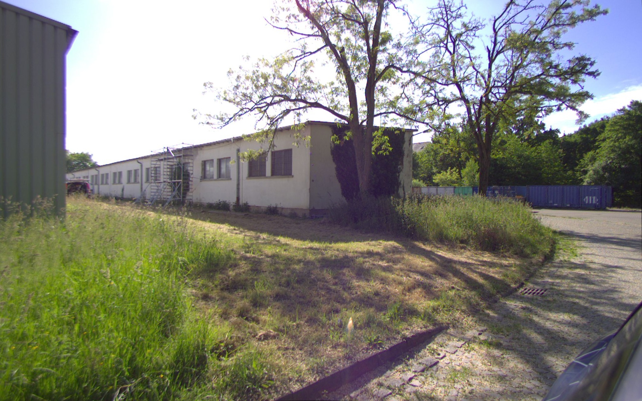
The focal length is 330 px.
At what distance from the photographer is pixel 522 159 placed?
194ft

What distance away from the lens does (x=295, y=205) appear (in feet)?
54.5

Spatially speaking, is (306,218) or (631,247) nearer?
(631,247)

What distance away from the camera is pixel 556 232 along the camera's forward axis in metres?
14.1

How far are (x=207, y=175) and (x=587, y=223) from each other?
23227 millimetres

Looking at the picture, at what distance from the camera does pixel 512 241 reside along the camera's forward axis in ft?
29.5

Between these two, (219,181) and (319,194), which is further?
(219,181)

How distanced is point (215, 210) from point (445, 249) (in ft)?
51.1

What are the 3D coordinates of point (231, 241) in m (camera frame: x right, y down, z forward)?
(-2.19, 1.11, 8.57)

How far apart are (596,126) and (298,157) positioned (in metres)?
84.7

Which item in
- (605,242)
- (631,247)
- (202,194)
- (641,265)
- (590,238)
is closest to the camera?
(641,265)

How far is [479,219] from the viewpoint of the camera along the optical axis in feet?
32.2

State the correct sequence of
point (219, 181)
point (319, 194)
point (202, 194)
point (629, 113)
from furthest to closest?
1. point (629, 113)
2. point (202, 194)
3. point (219, 181)
4. point (319, 194)

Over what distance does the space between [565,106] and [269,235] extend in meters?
19.6

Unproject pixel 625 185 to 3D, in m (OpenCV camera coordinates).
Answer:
(42.94, -1.52, 46.19)

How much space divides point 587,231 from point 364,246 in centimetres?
1236

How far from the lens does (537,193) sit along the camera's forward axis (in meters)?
38.8

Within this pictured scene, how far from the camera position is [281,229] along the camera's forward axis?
12.2 meters

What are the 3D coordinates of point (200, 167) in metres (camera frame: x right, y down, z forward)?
(-8.36, -2.01, 23.93)

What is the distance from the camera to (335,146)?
1707cm

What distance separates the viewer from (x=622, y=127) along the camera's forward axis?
151 feet

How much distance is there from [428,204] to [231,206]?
1324 cm

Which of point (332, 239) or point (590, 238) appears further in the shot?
point (590, 238)
